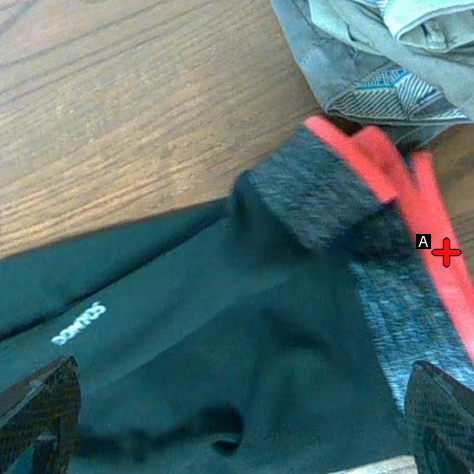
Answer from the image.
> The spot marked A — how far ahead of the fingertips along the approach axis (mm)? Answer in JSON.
{"result_mm": 109}
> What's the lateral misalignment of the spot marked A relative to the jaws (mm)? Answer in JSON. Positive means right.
{"right_mm": 95}
